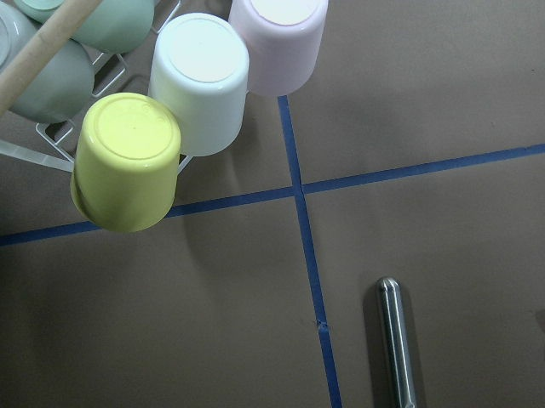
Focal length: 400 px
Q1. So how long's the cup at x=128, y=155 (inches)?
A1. 3.9

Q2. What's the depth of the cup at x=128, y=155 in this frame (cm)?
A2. 23.1

